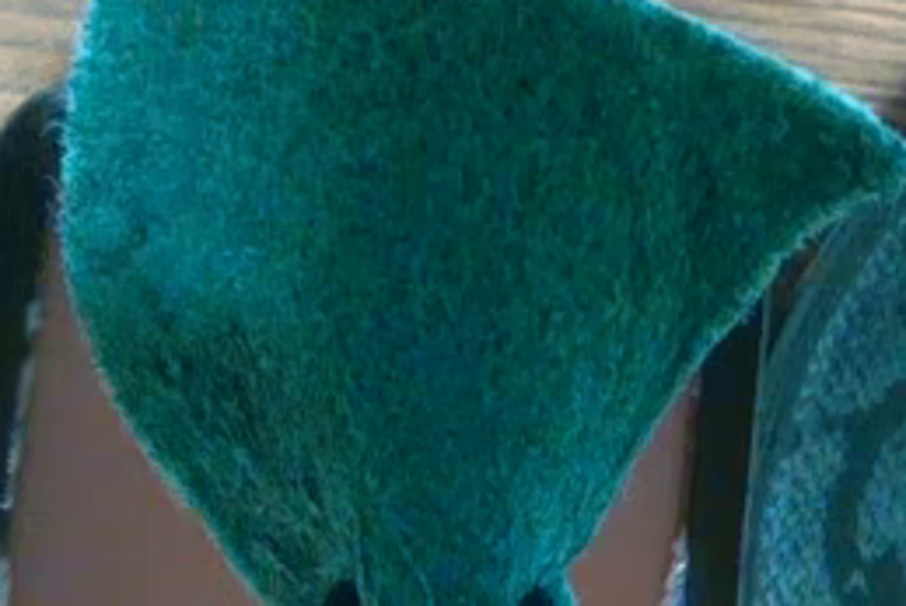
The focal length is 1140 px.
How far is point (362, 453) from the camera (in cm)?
8.7
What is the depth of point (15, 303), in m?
0.281
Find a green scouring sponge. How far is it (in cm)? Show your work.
Position in the image: (446, 183)
Edges: (93, 3), (642, 437)
Apparent size = sqrt((642 - 93)^2 + (437 - 3)^2) = 700 px
Physical size: about 5.7 cm
Distance from the camera = focal length * physical size / apparent size = 1140 * 5.7 / 700 = 9.3 cm
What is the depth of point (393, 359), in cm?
8.7
